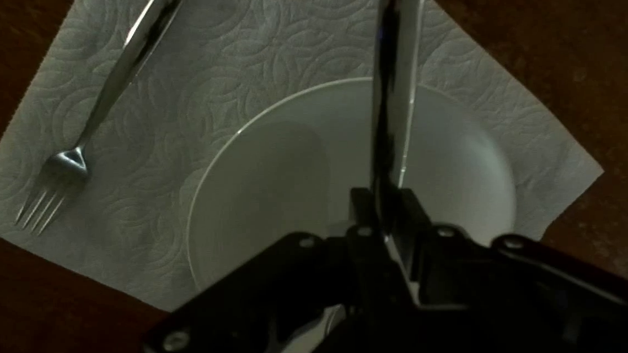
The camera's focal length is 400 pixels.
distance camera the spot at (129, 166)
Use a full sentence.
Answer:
The range from the camera to the spot at (129, 166) is 25.2 centimetres.
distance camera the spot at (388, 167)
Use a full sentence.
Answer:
The range from the camera to the spot at (388, 167) is 16.0 centimetres.
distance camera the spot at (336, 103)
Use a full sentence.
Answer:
The range from the camera to the spot at (336, 103) is 23.2 centimetres.
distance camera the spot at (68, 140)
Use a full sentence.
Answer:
The range from the camera to the spot at (68, 140) is 23.9 centimetres.
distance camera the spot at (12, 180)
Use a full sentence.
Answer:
The range from the camera to the spot at (12, 180) is 24.4 centimetres.
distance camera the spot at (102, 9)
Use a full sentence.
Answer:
The range from the camera to the spot at (102, 9) is 21.3 centimetres.
